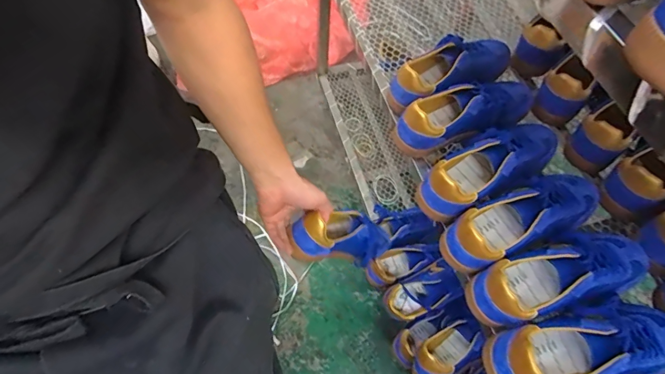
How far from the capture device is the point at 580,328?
0.448 metres

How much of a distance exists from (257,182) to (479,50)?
44.4 centimetres

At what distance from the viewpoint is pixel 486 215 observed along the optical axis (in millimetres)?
583

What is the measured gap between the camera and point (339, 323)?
3.258ft

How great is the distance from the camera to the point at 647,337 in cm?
46.2

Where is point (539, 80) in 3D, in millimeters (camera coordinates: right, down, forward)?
(391, -202, 747)

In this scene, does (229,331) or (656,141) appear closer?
(656,141)

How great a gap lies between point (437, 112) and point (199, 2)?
434 millimetres

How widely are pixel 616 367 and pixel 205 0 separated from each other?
56.8 centimetres

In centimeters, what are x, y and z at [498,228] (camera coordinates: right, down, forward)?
(24.4, 6.1, 58.0)

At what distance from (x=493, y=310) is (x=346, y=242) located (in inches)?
10.47

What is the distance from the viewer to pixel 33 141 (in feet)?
0.785

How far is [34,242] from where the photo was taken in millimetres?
257

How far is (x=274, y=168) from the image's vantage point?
51.2 centimetres

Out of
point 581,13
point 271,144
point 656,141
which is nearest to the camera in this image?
point 656,141

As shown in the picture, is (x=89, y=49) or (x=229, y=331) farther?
(x=229, y=331)

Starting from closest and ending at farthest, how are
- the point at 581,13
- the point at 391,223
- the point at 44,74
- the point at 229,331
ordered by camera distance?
the point at 44,74 → the point at 581,13 → the point at 229,331 → the point at 391,223

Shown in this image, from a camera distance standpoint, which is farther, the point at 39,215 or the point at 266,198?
the point at 266,198

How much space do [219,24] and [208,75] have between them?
0.056m

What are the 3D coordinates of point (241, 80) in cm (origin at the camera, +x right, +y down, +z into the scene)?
(-9.9, -11.7, 43.0)

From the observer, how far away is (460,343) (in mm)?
776

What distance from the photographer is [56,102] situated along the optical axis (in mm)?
238

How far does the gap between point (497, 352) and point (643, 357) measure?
157mm
